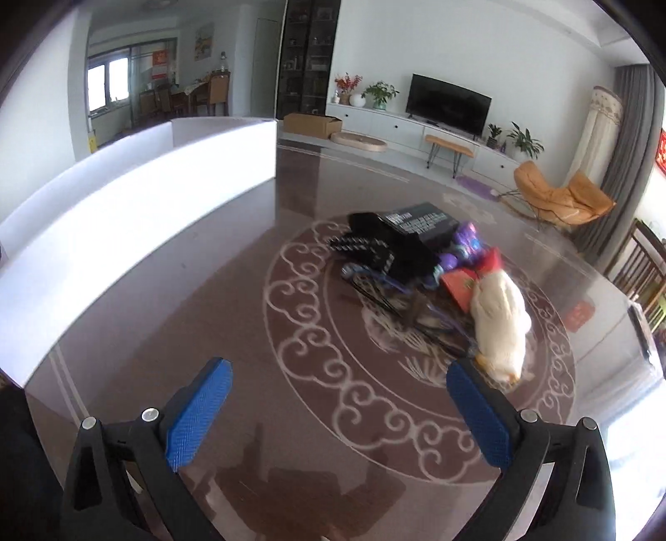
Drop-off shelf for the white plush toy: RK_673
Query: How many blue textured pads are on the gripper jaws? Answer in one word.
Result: Two
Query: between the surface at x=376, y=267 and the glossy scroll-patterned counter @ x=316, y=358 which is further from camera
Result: I'd go with the surface at x=376, y=267.
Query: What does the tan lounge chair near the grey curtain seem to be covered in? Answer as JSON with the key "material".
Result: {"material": "leather"}
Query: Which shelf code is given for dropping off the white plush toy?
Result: The white plush toy goes to shelf RK_673.
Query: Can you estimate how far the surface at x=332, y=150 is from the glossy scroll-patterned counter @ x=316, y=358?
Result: Estimated: 47.3 cm.
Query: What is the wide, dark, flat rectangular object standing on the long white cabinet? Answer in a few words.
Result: A flat-screen television
